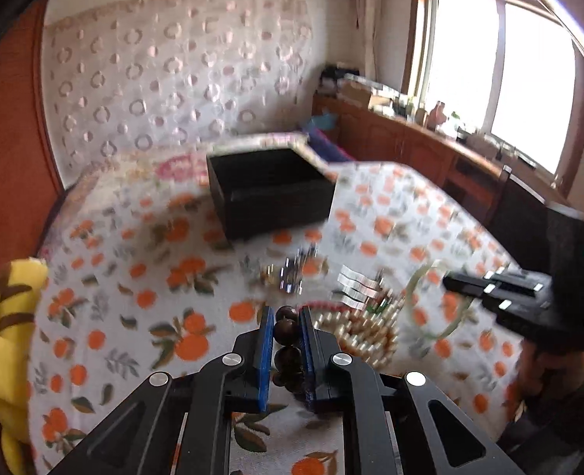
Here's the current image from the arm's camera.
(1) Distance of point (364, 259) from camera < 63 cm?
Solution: yes
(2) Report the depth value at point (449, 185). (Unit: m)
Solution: about 1.198 m
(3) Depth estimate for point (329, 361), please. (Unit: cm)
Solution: about 7.7 cm
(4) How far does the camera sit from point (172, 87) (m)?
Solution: about 1.472 m
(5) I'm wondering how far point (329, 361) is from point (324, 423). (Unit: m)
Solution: about 0.097 m
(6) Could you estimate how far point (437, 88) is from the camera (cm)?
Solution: about 140.8 cm
